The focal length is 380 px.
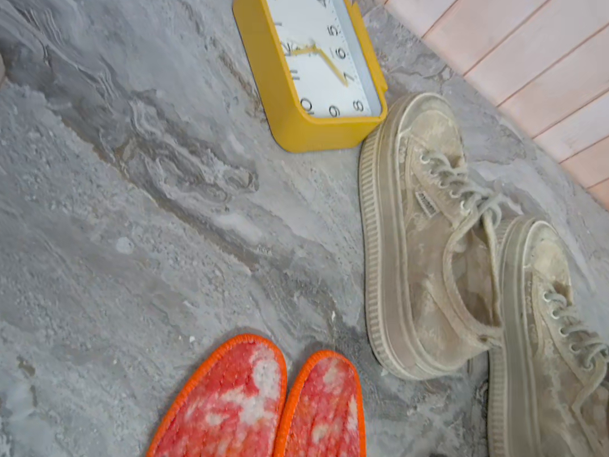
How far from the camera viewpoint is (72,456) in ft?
0.628

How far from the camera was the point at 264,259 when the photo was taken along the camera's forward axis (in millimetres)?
283

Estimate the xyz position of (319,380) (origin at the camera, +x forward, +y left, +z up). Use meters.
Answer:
(0.263, -0.010, -0.101)

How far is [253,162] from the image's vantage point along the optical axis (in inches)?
12.05

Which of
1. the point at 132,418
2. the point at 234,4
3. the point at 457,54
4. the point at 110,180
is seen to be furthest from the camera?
the point at 457,54

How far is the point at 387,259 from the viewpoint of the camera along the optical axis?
1.000 ft

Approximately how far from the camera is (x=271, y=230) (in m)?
0.293

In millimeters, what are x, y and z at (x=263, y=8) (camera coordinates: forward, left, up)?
(307, 32, 158)

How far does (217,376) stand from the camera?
234mm

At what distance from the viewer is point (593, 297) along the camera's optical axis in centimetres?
48.8

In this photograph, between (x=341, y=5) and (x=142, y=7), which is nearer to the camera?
(x=142, y=7)

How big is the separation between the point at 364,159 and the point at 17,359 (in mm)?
286

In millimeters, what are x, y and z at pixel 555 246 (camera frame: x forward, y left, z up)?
(383, -248, -18)

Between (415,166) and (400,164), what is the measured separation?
0.013 metres

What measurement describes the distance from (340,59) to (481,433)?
1.084 feet

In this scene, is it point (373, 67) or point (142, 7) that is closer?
point (142, 7)

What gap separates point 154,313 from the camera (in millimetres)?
235

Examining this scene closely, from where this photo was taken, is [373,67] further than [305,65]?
Yes

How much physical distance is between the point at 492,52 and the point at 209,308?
0.464m

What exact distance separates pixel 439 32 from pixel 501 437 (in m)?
0.434

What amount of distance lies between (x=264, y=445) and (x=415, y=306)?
0.136m

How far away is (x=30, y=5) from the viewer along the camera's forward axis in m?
0.262

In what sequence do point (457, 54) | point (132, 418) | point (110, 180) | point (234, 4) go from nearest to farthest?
point (132, 418) → point (110, 180) → point (234, 4) → point (457, 54)
